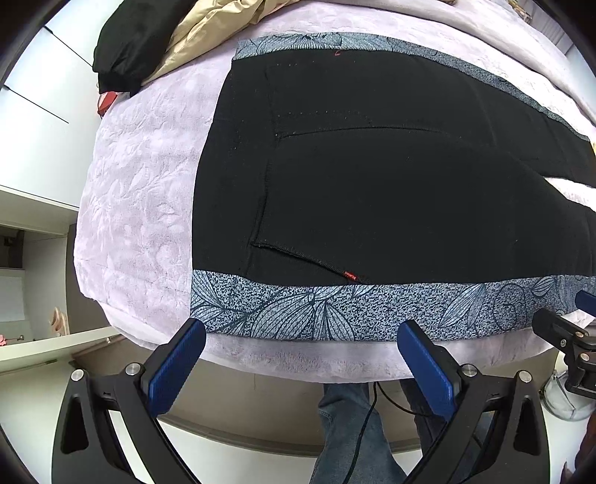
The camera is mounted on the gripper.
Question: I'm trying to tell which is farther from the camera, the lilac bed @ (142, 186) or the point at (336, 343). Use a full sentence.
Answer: Looking at the lilac bed @ (142, 186) and the point at (336, 343), the one further back is the lilac bed @ (142, 186).

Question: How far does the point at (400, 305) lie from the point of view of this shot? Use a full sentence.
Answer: The point at (400, 305) is at a depth of 0.17 m.

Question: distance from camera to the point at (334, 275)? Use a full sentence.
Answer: From the lens, the point at (334, 275) is about 0.19 m away.

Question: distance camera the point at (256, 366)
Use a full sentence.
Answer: Measured from the camera, the point at (256, 366) is 0.19 m away.

